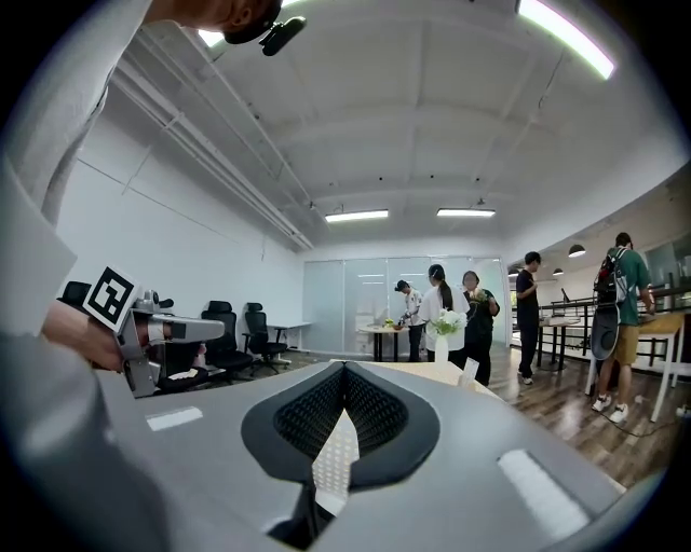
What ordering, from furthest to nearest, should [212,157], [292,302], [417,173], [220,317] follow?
1. [292,302]
2. [417,173]
3. [220,317]
4. [212,157]

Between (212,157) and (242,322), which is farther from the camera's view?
(242,322)

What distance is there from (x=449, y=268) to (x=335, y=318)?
114.98 inches

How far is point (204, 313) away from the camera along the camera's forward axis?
65.75 inches

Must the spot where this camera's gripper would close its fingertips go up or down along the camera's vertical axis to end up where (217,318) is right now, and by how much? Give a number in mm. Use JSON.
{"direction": "down", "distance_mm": 493}

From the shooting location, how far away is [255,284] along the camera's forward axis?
8.867 feet

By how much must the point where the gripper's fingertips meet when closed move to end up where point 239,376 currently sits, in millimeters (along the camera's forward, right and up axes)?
(1698, -1467, -1325)

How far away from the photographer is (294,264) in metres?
3.983

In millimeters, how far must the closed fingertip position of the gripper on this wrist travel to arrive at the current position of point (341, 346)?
3899

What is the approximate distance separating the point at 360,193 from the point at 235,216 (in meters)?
2.344

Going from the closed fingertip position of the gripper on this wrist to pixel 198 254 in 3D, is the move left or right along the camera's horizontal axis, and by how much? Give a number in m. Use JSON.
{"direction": "left", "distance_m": 1.941}

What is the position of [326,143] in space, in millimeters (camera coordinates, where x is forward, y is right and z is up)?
(2180, -313, 2140)

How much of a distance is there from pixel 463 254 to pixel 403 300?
6.013ft

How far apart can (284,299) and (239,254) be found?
1427mm

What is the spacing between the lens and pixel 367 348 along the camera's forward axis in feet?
11.642

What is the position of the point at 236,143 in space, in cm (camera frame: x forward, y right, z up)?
(184.9, -171.6, 210.0)

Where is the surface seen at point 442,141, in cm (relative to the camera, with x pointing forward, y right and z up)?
(195.3, 154.7, 218.9)

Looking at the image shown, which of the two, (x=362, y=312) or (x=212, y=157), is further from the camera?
(x=362, y=312)

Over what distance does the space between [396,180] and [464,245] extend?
2.221m

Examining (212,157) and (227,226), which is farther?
(227,226)

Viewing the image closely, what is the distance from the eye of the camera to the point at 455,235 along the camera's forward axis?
347.2 centimetres

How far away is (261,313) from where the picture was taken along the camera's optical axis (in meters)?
2.703

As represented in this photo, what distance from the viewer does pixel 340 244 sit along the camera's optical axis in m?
4.089

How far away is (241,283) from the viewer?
2406 millimetres

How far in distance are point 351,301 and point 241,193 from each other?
9.954ft

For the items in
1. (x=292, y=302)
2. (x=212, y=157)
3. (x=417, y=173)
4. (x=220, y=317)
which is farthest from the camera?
(x=292, y=302)

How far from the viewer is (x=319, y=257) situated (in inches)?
162.82
